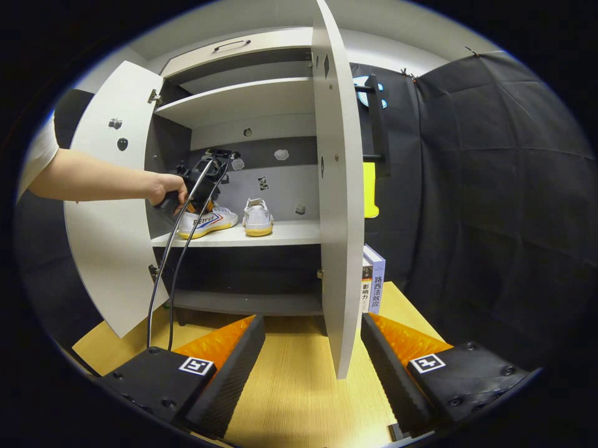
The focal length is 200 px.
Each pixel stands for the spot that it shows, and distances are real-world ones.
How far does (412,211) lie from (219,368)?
110.1cm

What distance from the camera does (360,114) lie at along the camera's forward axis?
81.9 centimetres

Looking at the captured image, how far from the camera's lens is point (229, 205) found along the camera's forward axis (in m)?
0.69

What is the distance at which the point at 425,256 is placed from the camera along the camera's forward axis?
922 mm

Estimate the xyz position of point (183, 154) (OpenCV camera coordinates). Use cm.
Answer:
(-43.4, -29.5, 61.2)

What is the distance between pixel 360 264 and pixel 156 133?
2.175 ft

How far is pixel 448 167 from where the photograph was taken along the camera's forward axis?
0.72m

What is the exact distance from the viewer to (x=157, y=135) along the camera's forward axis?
17.15 inches

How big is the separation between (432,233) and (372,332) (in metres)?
1.01

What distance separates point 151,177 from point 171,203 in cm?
8.1

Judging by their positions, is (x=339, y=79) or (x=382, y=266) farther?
(x=382, y=266)

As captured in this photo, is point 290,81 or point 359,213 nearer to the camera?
point 359,213

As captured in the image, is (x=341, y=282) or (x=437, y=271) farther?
(x=437, y=271)

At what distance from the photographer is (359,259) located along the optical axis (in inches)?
6.30

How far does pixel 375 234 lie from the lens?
941 mm

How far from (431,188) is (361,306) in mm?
781

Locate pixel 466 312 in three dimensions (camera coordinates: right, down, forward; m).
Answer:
(0.789, 0.473, 0.601)

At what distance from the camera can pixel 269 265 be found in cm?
71.5

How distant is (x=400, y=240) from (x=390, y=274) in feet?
0.74

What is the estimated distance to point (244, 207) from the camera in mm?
693

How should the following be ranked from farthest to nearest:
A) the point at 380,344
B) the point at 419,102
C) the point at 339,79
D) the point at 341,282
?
the point at 419,102, the point at 341,282, the point at 339,79, the point at 380,344

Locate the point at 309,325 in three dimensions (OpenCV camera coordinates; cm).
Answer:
(2.9, 35.0, 53.3)

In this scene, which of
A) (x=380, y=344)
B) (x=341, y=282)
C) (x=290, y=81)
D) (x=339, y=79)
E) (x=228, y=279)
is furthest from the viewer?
(x=228, y=279)
